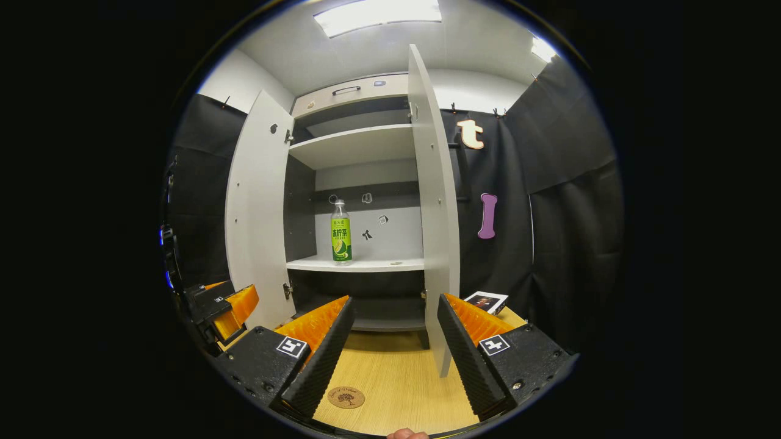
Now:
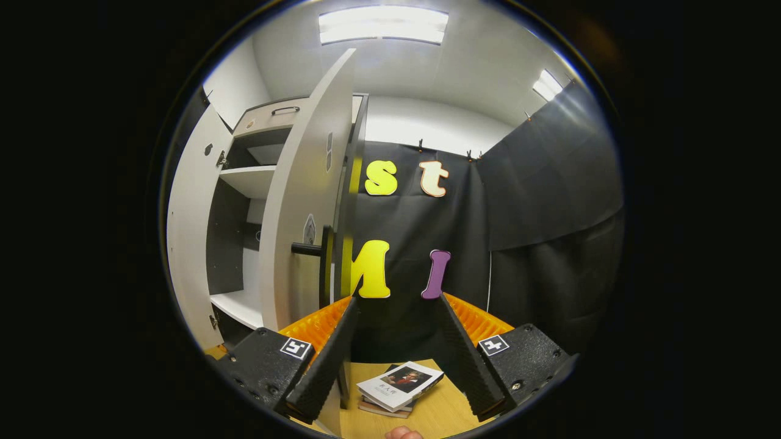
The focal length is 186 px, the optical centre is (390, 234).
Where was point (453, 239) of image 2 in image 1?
[497, 183]
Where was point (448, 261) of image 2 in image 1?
[496, 204]
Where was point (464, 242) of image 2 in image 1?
[507, 185]
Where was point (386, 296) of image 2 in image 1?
hidden
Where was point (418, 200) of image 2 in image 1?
[464, 153]
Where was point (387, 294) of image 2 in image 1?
hidden
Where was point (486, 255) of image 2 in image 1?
[527, 198]
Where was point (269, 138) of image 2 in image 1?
[329, 115]
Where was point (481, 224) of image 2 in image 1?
[517, 170]
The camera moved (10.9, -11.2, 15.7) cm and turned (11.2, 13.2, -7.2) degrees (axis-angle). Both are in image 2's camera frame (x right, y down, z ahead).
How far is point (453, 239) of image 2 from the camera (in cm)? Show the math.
Same point in image 1: (497, 183)
Lens distortion: too large to triangulate
Depth by eye: about 97.4 cm
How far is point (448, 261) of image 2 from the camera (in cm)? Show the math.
Same point in image 1: (496, 204)
Lens distortion: too large to triangulate
Depth by eye: about 95.6 cm
